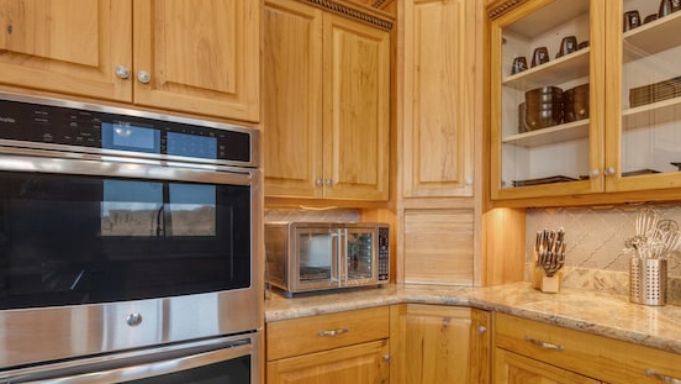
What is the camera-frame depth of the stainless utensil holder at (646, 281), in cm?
152.4
